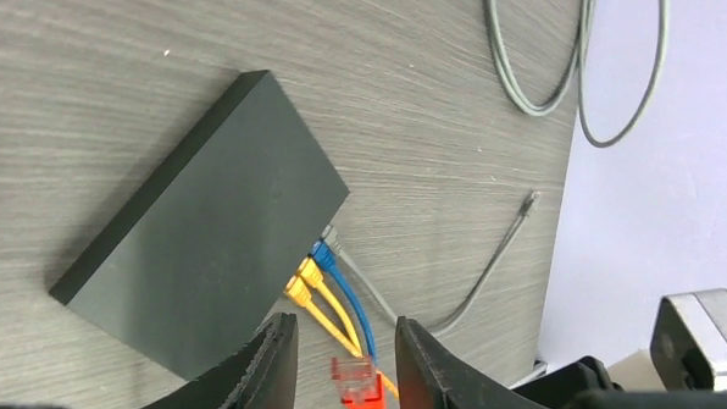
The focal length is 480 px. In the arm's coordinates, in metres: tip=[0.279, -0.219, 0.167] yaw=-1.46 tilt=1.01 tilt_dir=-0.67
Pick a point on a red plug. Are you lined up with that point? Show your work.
Red plug: pixel (358, 380)
Where the gripper would land, going straight down: (150, 263)
Offset right in the image ≈ -0.001 m
Offset up in the image ≈ -0.016 m
Image right, in the arm's axes = (cos(yaw), sin(yaw)) = (cos(-1.46), sin(-1.46)) = (0.111, -0.994)
Image up, in the arm's axes = (-sin(yaw), cos(yaw)) = (0.994, 0.111)
Move = offset right × image right + offset up × image up = -0.001 × (0.111, -0.994) + (-0.016) × (0.994, 0.111) = (-0.016, -0.001) m
New position = tip + move = (0.279, -0.219) + (-0.016, -0.001) = (0.263, -0.220) m
Length of the move = √((-0.016)² + (-0.001)²) = 0.016 m
Lined up (within 0.02 m)? 0.016 < 0.02, so yes
